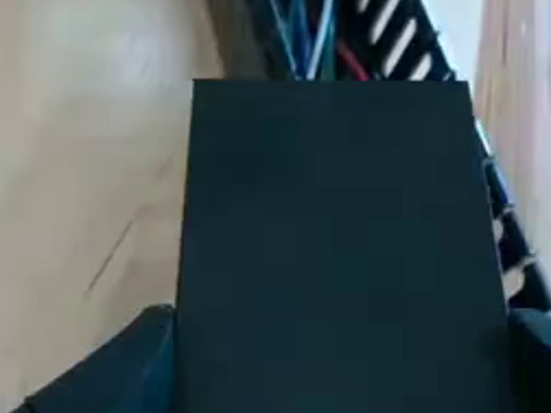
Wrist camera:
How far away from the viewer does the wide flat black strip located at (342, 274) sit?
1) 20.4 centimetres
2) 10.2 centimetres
2)
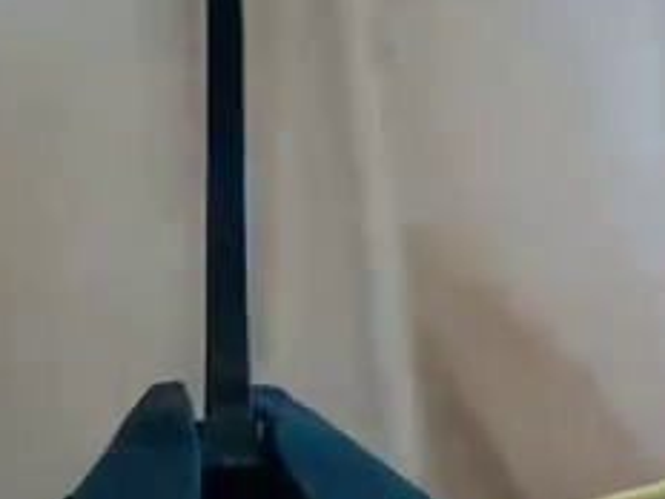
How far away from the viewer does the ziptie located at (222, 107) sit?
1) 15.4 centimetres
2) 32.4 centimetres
1)
